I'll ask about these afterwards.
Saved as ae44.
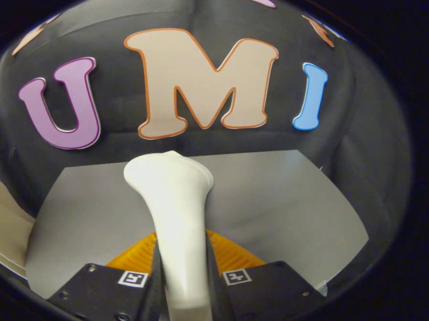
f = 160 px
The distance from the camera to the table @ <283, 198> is 21.3 cm.
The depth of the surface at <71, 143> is 30.3 cm.
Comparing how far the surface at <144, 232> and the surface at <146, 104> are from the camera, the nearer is the surface at <144, 232>.
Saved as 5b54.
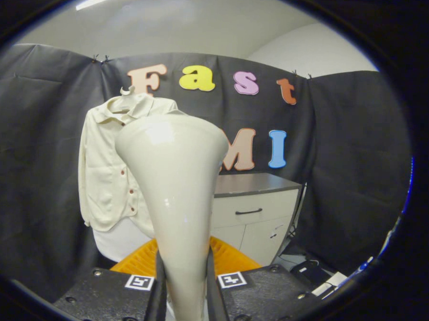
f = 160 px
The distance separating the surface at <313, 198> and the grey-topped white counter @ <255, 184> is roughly 95.5 cm.
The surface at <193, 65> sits 88.4 cm from the camera.
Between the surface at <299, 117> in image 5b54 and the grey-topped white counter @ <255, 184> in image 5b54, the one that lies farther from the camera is the surface at <299, 117> in image 5b54.
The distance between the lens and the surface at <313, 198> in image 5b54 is 118.8 cm.
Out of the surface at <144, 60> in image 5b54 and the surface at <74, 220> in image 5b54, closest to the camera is the surface at <74, 220> in image 5b54.
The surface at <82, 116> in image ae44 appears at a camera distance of 26.7 cm.
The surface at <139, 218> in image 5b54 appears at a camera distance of 48.2 cm.
